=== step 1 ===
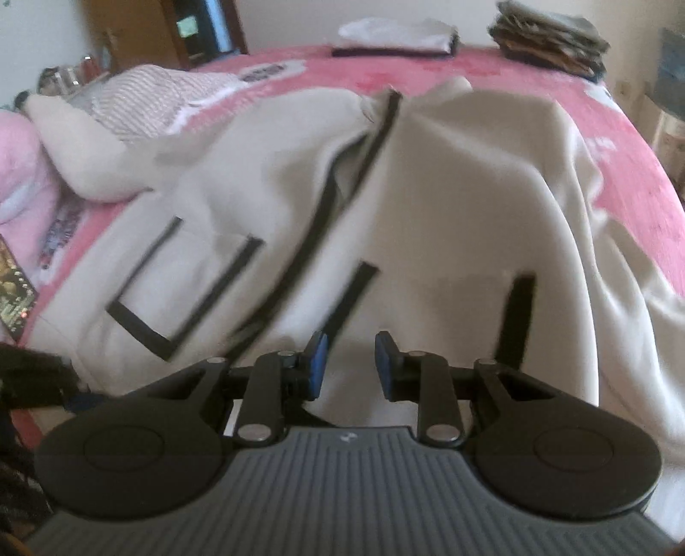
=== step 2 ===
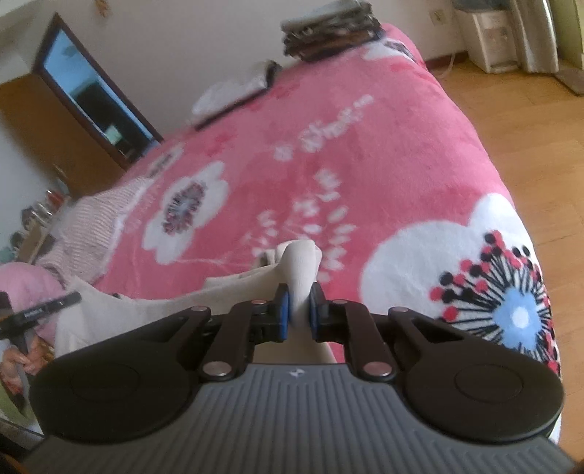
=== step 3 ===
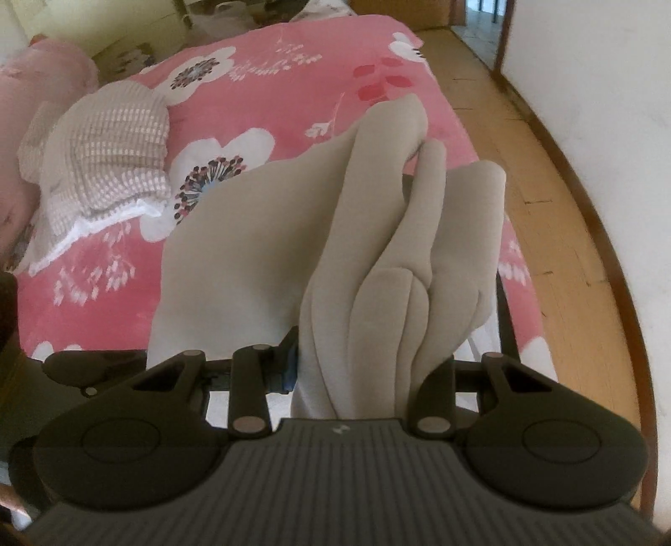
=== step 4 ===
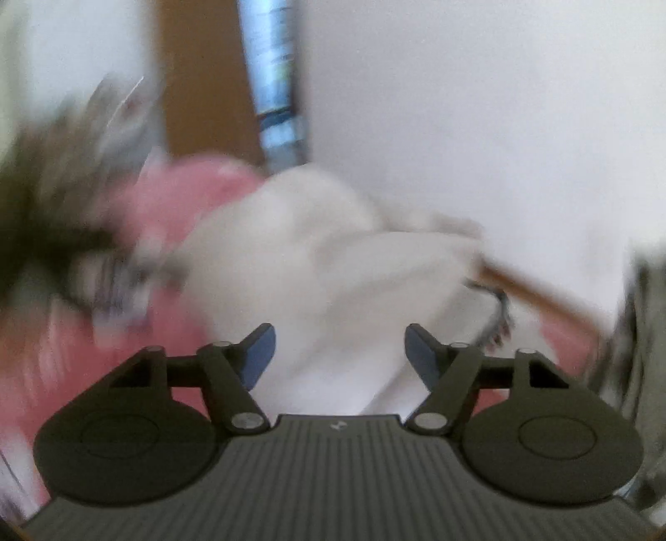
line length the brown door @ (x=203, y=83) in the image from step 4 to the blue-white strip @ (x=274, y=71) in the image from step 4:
0.64 meters
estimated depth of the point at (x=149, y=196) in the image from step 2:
0.67 meters
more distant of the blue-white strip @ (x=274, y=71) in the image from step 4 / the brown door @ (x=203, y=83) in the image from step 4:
the blue-white strip
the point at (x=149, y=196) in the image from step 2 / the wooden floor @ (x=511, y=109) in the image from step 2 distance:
1.42 meters
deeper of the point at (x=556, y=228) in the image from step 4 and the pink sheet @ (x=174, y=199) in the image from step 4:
the point at (x=556, y=228) in the image from step 4
